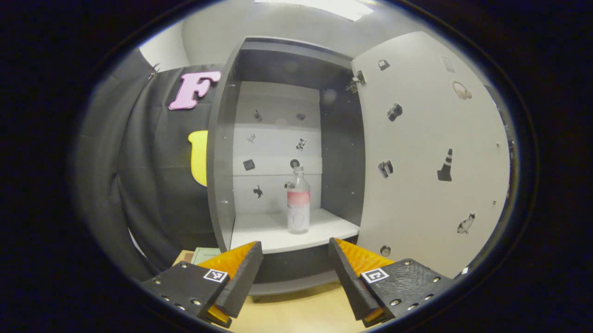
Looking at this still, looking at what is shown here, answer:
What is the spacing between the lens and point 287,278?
1.183 feet

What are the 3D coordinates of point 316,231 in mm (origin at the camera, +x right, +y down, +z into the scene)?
(61, 207, 386)

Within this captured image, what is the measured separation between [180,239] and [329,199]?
2.699ft

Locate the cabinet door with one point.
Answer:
(431, 152)

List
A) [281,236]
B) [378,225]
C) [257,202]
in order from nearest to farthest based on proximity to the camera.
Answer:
1. [378,225]
2. [281,236]
3. [257,202]

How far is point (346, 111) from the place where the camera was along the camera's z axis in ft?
1.461

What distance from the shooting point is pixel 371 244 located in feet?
1.023

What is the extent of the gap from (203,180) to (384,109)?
2.482 ft

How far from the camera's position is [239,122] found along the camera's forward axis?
1.699 feet

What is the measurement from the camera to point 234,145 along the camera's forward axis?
0.512 meters

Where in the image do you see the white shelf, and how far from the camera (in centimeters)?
(260,233), 37.0 centimeters

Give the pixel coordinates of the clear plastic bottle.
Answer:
(298, 203)

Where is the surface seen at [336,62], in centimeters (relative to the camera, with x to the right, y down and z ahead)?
(13.0, -38.4, 34.1)

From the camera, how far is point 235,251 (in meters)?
0.111

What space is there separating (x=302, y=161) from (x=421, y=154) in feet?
1.479

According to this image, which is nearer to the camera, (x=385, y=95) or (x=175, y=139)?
(x=385, y=95)

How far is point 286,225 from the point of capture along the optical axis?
0.439 metres

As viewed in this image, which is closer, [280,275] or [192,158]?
[280,275]

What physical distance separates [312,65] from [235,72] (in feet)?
0.825

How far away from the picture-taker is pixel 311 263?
449mm
